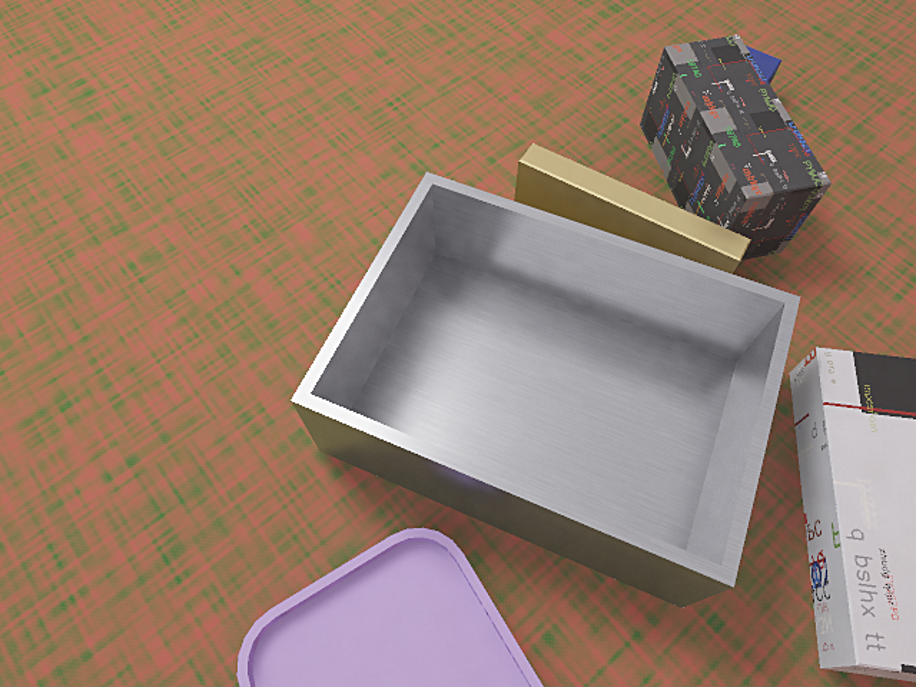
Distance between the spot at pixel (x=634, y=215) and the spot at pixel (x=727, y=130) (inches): 2.5 in
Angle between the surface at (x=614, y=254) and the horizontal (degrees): 89°
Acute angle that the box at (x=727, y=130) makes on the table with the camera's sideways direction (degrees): 77°
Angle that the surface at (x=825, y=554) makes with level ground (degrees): 90°
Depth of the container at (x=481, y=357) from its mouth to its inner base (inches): 2.2 in
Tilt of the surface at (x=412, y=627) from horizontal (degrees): 0°
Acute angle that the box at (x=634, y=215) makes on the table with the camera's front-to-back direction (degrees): 58°
